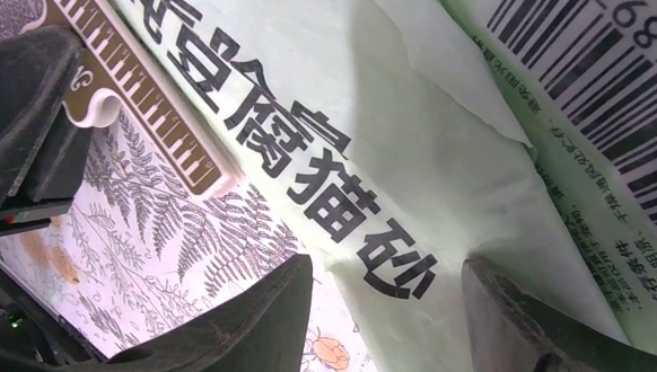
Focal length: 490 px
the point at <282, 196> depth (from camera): 16.6 centimetres.
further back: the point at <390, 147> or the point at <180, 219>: The point at <180, 219>.
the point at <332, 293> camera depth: 18.9 centimetres.
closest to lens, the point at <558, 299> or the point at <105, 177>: The point at <558, 299>.
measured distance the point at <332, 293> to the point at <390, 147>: 7.5 centimetres.
